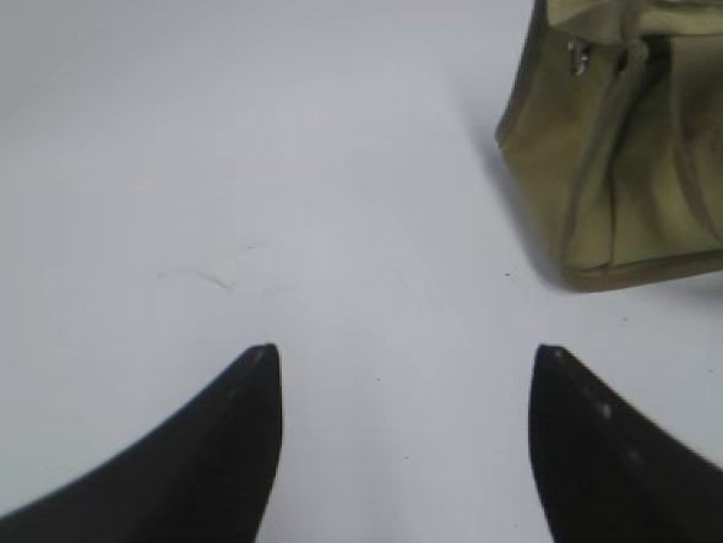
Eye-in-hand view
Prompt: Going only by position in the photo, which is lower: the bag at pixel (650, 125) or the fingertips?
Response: The fingertips.

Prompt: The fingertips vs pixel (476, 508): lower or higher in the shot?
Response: Higher.

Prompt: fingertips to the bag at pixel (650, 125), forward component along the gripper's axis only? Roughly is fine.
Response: 24 cm.

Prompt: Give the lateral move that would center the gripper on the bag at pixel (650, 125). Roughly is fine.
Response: Right by 14 cm.

